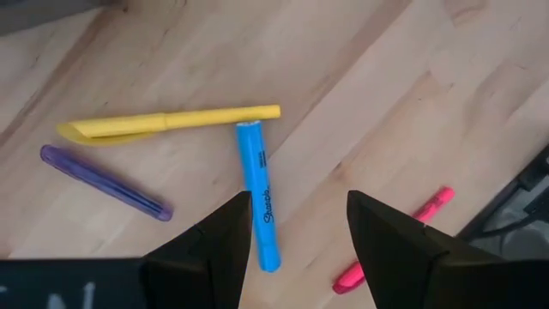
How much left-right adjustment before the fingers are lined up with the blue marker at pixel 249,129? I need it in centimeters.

Left 2.8 centimeters.

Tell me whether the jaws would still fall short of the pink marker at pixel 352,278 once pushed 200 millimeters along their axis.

No.

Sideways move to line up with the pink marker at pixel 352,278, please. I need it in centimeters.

Right 5.8 centimeters.

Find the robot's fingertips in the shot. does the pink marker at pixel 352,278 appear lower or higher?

Lower.

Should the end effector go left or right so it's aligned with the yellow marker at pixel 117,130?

Left.

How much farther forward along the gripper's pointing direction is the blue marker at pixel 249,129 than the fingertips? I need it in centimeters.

8.1 centimeters.

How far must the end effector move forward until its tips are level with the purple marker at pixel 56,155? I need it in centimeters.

6.6 centimeters.

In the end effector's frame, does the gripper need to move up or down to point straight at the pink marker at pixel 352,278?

Down.

